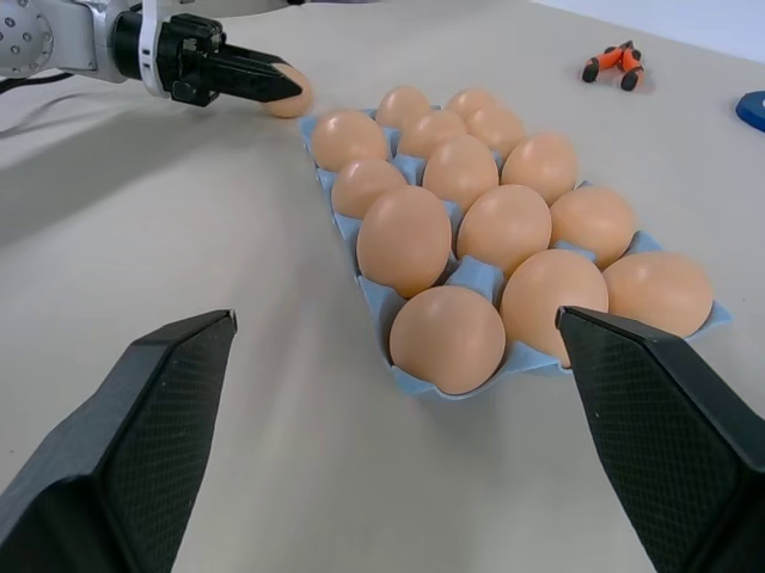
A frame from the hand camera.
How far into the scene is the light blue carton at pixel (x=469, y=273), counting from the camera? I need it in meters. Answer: 0.198 m
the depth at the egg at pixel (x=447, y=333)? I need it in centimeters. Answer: 16.5 cm
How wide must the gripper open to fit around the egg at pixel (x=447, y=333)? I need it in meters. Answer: 0.040 m
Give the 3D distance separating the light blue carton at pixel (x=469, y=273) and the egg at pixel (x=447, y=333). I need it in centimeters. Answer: 4.2 cm
